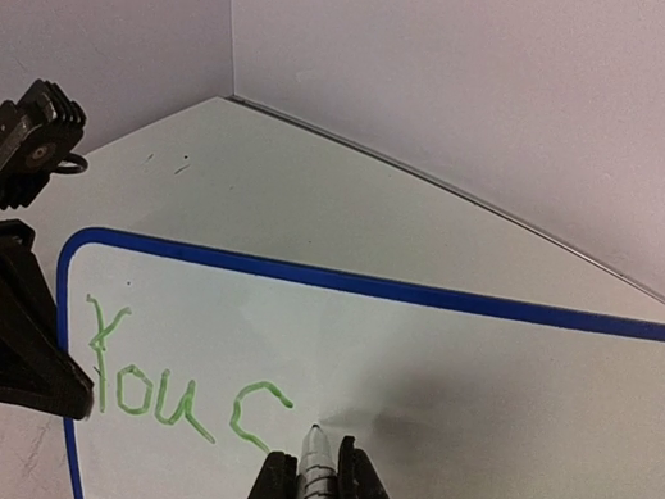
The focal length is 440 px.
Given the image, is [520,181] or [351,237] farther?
[520,181]

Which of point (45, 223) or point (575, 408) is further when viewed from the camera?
point (45, 223)

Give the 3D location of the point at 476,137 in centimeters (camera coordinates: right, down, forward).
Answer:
(17.8, -13.7, 51.6)

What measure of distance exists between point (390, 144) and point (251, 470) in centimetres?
52.2

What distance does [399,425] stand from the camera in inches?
5.39

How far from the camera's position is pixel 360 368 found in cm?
13.7

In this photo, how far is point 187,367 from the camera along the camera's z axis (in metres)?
0.147

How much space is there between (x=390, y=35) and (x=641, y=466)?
0.526 metres

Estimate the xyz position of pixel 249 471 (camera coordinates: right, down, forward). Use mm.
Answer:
(-30, 82, 147)

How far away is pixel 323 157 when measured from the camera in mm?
580

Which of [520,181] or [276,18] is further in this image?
[276,18]

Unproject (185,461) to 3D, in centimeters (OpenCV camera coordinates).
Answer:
(-5.7, 8.3, 15.2)

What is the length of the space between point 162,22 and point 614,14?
1.934ft

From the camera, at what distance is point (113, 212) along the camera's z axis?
1.517 ft

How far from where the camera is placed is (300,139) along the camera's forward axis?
615mm

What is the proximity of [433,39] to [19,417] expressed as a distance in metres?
0.571

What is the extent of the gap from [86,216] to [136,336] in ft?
1.235

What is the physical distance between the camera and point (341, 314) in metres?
0.136

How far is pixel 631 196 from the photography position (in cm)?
41.9

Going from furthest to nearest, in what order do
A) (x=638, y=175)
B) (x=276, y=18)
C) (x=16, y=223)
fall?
1. (x=276, y=18)
2. (x=638, y=175)
3. (x=16, y=223)

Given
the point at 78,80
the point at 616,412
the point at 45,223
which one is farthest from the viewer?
the point at 78,80

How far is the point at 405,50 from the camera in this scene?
0.512 metres

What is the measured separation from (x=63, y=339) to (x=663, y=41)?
52.3cm
